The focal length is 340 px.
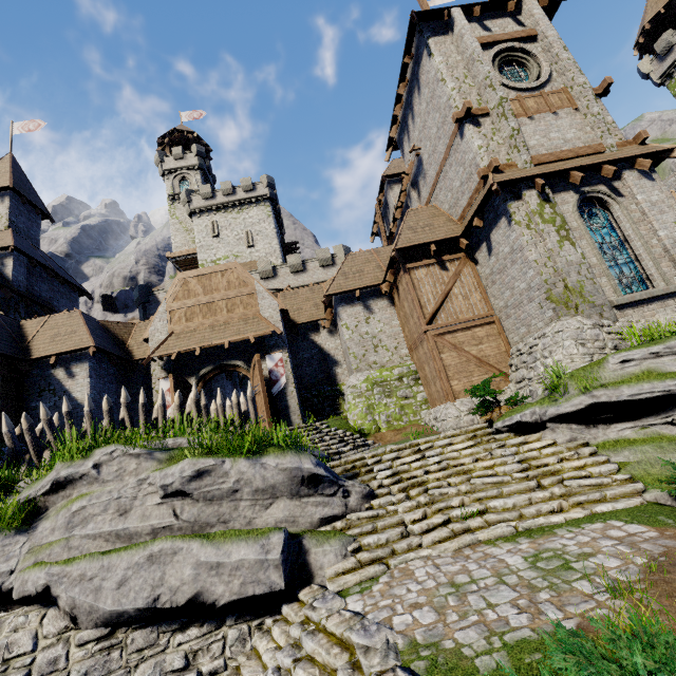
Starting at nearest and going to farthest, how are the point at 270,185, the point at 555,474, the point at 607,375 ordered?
the point at 555,474 < the point at 607,375 < the point at 270,185

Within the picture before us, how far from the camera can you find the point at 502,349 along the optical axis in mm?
13289

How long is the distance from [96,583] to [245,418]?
19.0ft

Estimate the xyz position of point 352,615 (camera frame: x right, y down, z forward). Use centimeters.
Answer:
(22, 419, 511)

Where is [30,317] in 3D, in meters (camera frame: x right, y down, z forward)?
(-19.47, -1.30, 21.38)

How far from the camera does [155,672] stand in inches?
235

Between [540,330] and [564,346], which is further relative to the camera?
[540,330]

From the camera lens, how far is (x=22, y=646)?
229 inches

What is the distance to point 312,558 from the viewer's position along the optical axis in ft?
22.7

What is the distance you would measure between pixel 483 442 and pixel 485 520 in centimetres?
285

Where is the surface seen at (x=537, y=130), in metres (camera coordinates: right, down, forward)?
(7.55, -7.87, 12.82)

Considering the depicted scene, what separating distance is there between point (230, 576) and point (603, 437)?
365 inches

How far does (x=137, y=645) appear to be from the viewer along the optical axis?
604 centimetres

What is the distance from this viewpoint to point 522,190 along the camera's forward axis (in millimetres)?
11727

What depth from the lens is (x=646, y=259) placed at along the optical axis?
36.7 feet

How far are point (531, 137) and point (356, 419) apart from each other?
42.5 ft

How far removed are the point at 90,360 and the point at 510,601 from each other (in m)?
18.4

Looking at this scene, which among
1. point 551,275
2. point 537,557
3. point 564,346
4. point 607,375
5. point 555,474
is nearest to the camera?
point 537,557

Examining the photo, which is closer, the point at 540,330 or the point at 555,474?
the point at 555,474

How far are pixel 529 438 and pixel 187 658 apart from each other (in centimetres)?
920

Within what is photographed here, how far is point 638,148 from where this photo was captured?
12469mm

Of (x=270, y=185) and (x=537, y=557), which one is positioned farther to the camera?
(x=270, y=185)

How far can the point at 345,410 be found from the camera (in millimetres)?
17812
